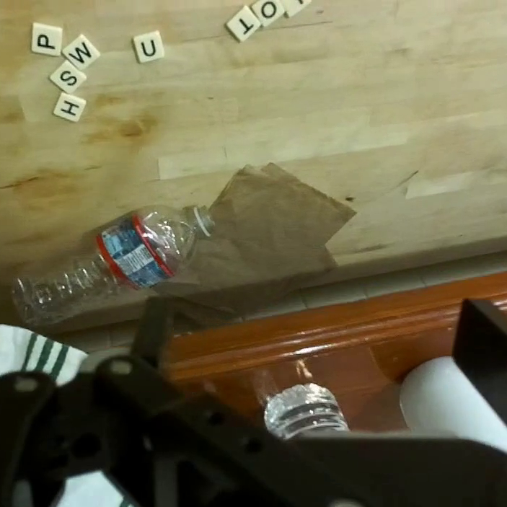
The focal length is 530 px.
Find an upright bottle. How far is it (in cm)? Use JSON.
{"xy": [304, 412], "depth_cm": 44.2}
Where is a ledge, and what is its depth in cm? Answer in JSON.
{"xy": [368, 371], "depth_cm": 46.7}
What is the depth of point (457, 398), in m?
0.439
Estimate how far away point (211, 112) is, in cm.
42.6
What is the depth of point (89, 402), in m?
0.112
